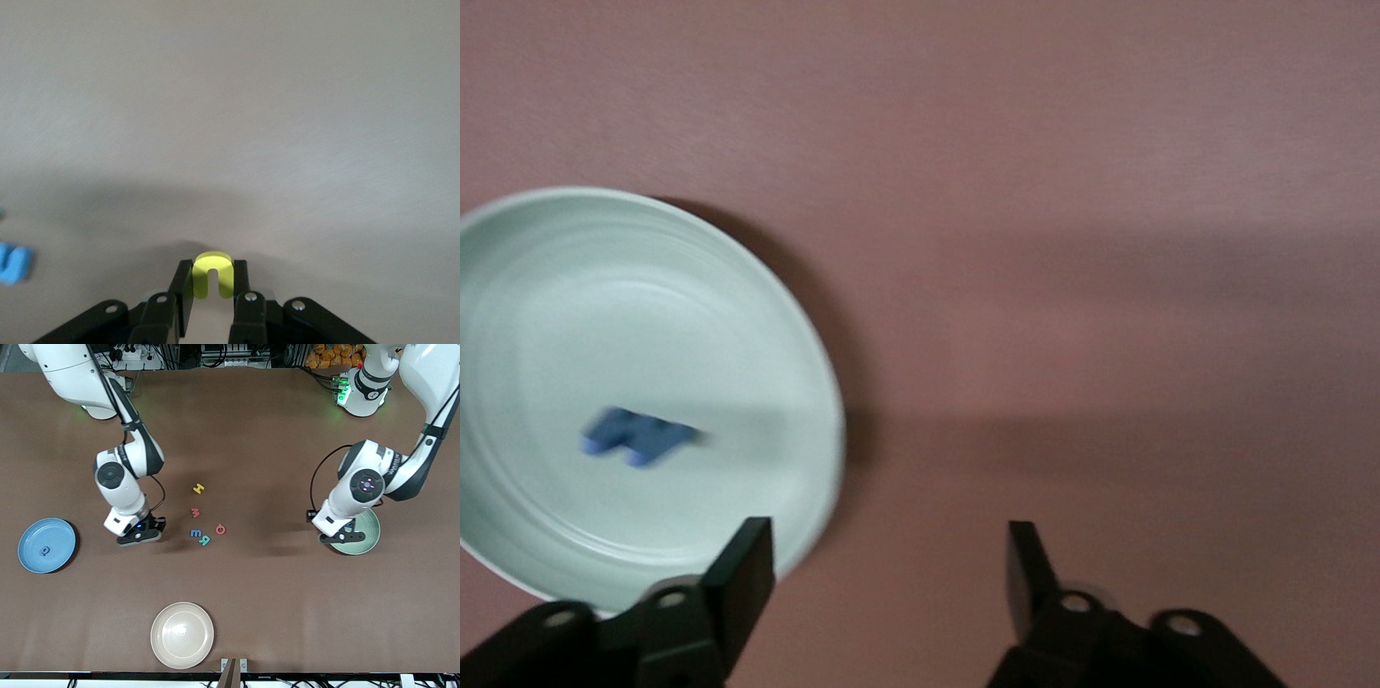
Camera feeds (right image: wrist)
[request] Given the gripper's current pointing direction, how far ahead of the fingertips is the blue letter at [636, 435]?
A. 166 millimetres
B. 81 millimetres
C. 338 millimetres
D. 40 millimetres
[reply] B. 81 millimetres
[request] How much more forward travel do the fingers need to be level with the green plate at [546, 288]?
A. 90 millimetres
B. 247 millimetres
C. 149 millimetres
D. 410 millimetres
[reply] A. 90 millimetres
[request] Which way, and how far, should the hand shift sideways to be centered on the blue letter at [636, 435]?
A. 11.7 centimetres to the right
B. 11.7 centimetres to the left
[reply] B. 11.7 centimetres to the left
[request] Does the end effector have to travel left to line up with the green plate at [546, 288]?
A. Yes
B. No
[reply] A. Yes
